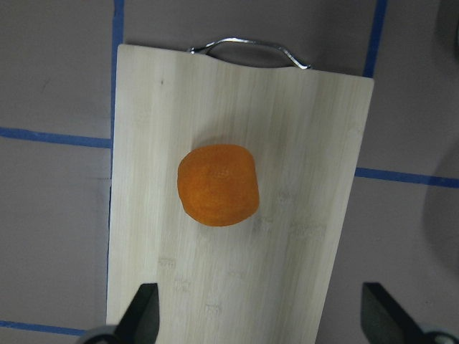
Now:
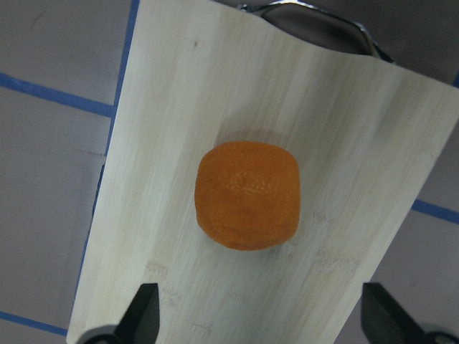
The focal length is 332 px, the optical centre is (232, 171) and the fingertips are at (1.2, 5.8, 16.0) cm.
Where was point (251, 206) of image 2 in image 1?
[217, 188]
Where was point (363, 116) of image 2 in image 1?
[297, 111]
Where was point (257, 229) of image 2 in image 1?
[226, 204]
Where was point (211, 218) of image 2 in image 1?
[192, 202]
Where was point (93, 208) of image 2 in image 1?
[108, 222]
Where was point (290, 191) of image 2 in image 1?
[243, 173]
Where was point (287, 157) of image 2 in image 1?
[240, 150]
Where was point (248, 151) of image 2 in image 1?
[210, 151]
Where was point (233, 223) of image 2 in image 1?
[207, 203]
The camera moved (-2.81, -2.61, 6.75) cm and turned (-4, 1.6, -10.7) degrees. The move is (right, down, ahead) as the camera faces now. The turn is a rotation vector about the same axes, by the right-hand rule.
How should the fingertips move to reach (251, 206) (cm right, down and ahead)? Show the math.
Same point in image 1: (217, 188)
Lens distortion: small
Without the rotation = (217, 188) rotated by (4, -1.6, 10.7) degrees = (207, 161)
Parallax in y = 161 - 206 = -45 px
Pixels from centre = 161 - 171 = -10 px
Depth = (focal length * move down - pixels from centre * move ahead) / parallax = (332 * (-2.61) - (-10) * 6.75) / (-45) = (-866.52 - (-67.5)) / (-45) = -799.02 / (-45) = 17.8 cm
Right of the camera = (x - centre x) * depth / focal length = (251 - 232) * 17.8 / 332 = 1.0 cm
Down from the camera = (y - centre y) * depth / focal length = (206 - 171) * 17.8 / 332 = 1.9 cm
From the fingertips = (right, down, depth) - fingertips = (1.0, 1.9, 17.8) - (1.2, 5.8, 16.0) = (-0.2, -3.9, 1.8) cm
Would closing now pinch that exact spot? no
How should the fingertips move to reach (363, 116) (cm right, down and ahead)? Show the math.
Same point in image 1: (297, 111)
Lens distortion: small
Without the rotation = (297, 111) rotated by (4, -1.6, 10.7) degrees = (301, 100)
Parallax in x = 301 - 363 = -62 px
Pixels from centre = 301 - 232 = 69 px
Depth = (focal length * move right - pixels from centre * move ahead) / parallax = (332 * (-2.81) - 69 * 6.75) / (-62) = (-932.92 - 465.75) / (-62) = -1398.67 / (-62) = 22.6 cm
Right of the camera = (x - centre x) * depth / focal length = (363 - 232) * 22.6 / 332 = 8.9 cm
Down from the camera = (y - centre y) * depth / focal length = (116 - 171) * 22.6 / 332 = -3.7 cm
From the fingertips = (right, down, depth) - fingertips = (8.9, -3.7, 22.6) - (1.2, 5.8, 16.0) = (7.7, -9.5, 6.6) cm
Would closing now pinch that exact spot? no
